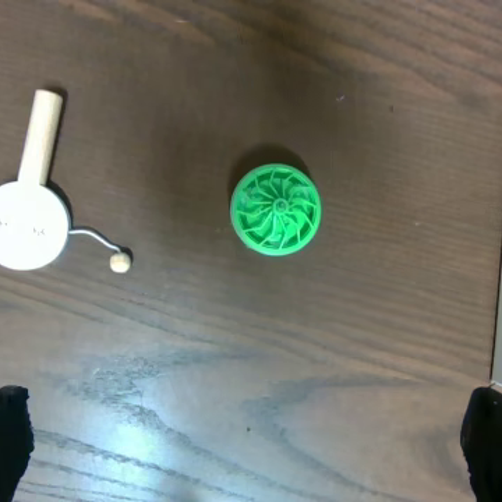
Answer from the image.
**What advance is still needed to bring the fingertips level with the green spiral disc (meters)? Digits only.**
0.168

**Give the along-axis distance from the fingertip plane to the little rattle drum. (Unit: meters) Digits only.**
0.166

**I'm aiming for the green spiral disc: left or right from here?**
right

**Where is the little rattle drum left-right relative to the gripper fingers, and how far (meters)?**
left: 0.123

